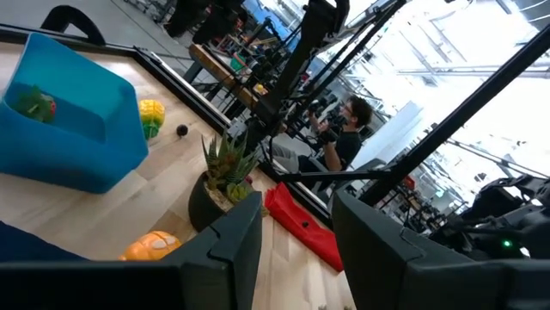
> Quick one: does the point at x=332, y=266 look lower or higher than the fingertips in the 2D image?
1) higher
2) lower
2)
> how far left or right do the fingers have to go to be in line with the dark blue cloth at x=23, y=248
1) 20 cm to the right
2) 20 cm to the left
2)
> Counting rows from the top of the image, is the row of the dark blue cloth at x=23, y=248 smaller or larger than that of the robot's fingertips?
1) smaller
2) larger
2)
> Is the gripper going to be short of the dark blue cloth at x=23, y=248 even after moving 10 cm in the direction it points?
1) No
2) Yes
1)
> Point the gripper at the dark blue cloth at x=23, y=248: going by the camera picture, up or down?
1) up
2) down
2)
